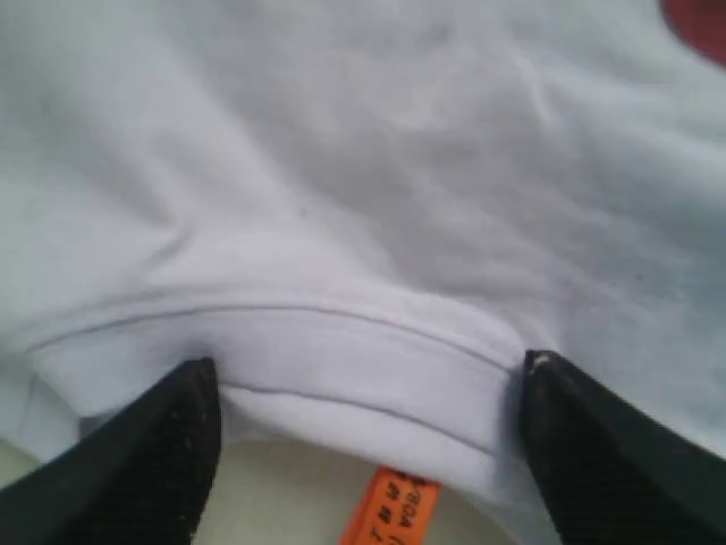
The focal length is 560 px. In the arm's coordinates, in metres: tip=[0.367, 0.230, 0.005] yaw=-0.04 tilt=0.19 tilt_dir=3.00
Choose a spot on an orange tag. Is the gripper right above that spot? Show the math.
Orange tag: at (391, 512)
Going straight down, the gripper lands at: (368, 396)
Gap right in the picture: about 0.006 m
Gap up in the picture: about -0.027 m
Picture right, in the arm's axes = (cos(yaw), sin(yaw)) = (cos(-0.04), sin(-0.04)) = (0.999, -0.040)
Picture up, in the arm's axes = (-sin(yaw), cos(yaw)) = (0.040, 0.999)
Move = gap right * picture right + gap up * picture up = 0.006 * (0.999, -0.040) + (-0.027) * (0.040, 0.999) = (0.005, -0.027) m
New position = tip + move = (0.367, 0.230) + (0.005, -0.027) = (0.372, 0.203) m
Length of the move = sqrt(0.005^2 + (-0.027)^2) = 0.027 m
Lined up (within 0.02 m)? 0.027 >= 0.02, so no
